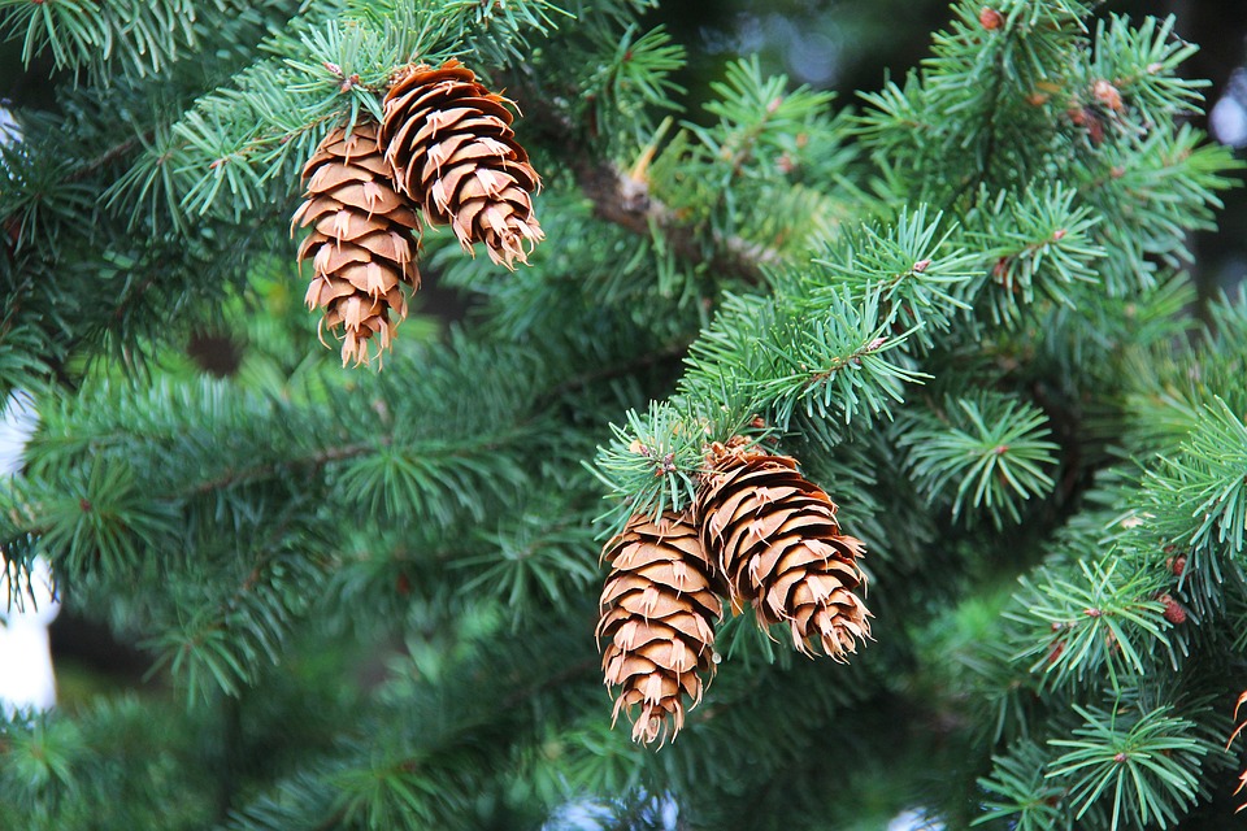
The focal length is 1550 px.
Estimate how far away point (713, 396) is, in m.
0.43
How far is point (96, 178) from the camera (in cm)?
49.2
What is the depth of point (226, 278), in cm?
53.3
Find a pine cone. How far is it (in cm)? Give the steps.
Pixel: (356, 240)
Edge pixels: (346, 129), (366, 362)
Span in pixels = √((366 − 346)² + (362 − 129)²) = 234 px
Physical span ≈ 6.3 cm
Depth = focal length × physical span / span in pixels = 1550 × 6.3 / 234 = 41.7 cm
